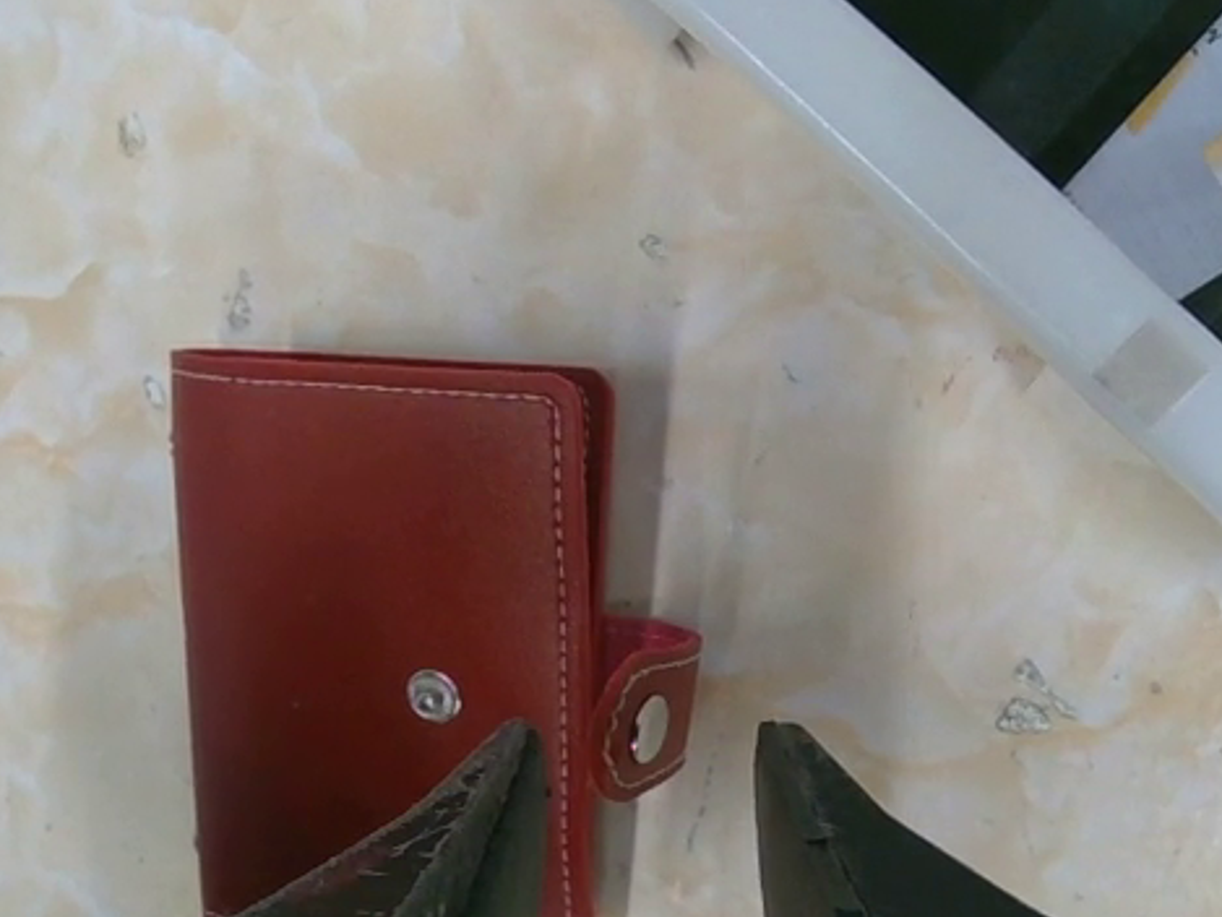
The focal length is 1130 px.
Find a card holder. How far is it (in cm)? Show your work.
Pixel: (402, 623)
Endpoints: (188, 657), (693, 679)
Apparent span = √((693 - 188)² + (679 - 657)²) = 505 px
Actual span ≈ 8.5 cm
Distance from the camera = focal length · actual span / apparent span = 1130 · 8.5 / 505 = 19.0 cm
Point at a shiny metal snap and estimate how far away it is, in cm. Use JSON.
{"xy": [433, 694], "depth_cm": 17.7}
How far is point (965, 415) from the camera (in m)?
0.176
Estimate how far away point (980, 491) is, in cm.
17.7
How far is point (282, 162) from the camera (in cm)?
20.0
